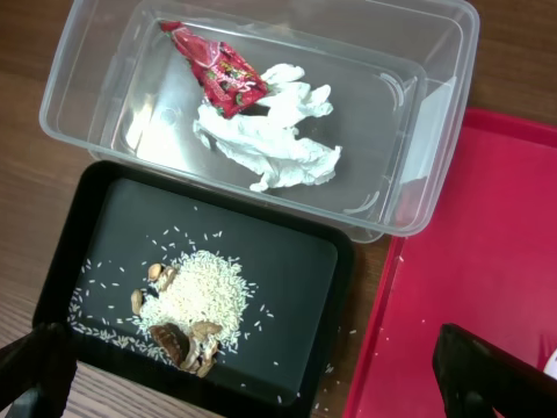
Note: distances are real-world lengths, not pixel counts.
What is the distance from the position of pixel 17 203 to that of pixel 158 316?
20.1 centimetres

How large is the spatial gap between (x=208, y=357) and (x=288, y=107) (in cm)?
24.8

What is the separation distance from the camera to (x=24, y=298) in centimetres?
38.0

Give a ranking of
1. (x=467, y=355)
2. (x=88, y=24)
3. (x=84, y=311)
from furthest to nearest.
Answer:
1. (x=84, y=311)
2. (x=88, y=24)
3. (x=467, y=355)

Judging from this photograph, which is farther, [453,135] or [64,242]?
[64,242]

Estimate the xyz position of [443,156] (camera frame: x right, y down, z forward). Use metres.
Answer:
(0.120, -0.038, 0.281)

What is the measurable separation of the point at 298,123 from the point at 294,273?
0.475 ft

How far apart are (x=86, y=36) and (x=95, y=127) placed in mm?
86

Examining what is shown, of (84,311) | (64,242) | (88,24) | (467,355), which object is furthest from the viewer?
(84,311)

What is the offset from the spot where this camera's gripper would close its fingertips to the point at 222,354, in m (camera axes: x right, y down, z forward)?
(-0.048, 0.108, 0.270)

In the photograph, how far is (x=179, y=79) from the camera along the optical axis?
39.8 centimetres

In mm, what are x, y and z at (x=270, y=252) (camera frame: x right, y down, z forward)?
(-8, 43, 374)

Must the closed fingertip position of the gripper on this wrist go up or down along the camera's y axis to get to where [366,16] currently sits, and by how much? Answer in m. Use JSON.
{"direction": "up", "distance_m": 0.199}

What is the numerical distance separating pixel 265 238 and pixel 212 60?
0.185 metres

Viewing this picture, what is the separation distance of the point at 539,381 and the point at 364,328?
312 millimetres

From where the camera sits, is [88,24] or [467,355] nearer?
[467,355]

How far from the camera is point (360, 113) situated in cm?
38.7

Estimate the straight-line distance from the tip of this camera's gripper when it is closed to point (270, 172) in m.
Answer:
0.276

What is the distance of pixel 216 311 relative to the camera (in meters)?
0.366

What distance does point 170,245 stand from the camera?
0.378 metres

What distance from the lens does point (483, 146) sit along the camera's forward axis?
14.89 inches

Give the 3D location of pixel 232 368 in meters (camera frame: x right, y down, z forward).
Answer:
(-0.045, 0.155, 0.363)

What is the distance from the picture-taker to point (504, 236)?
368 mm

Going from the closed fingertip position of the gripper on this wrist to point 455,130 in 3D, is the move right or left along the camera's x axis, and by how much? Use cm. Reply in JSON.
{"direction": "right", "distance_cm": 13.6}

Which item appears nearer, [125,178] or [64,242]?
[64,242]

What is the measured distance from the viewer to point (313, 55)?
39.5 cm

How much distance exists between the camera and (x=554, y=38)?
391 millimetres
